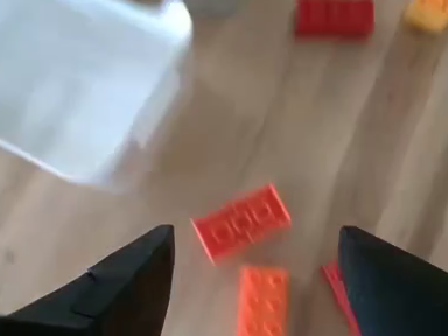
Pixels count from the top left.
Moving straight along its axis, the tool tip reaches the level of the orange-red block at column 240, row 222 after 15.0 cm.
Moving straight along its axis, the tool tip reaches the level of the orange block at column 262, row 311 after 11.4 cm.
